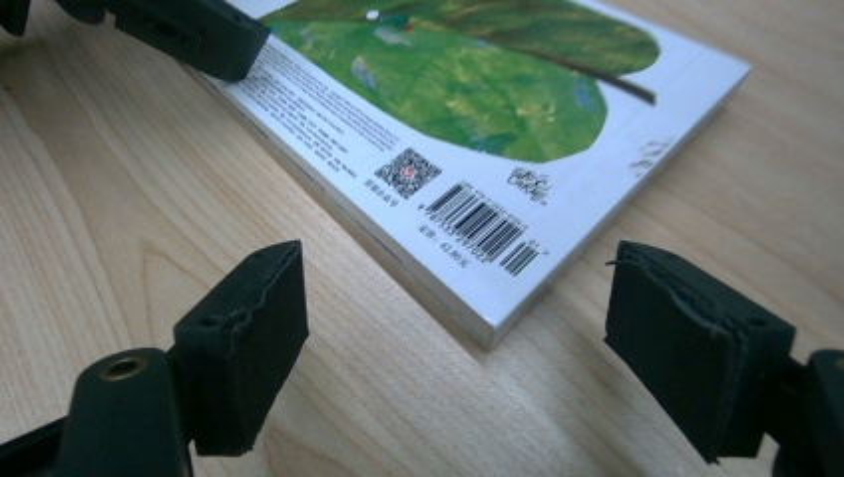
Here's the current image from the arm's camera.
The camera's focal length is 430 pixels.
### Calling sorted(objects, key=lambda o: o.y) on pixel coordinates with y pointing down, which is last, the barcode at (466, 213) or the book at (472, 122)?
the barcode

### Treated as a south-up map, would the barcode at (466, 213) lie to the north of the book at (472, 122)?
yes

